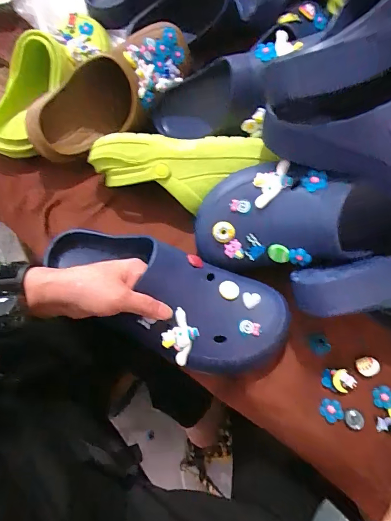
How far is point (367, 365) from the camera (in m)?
0.421
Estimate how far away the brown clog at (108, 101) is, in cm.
52.2
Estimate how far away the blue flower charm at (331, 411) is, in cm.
41.1
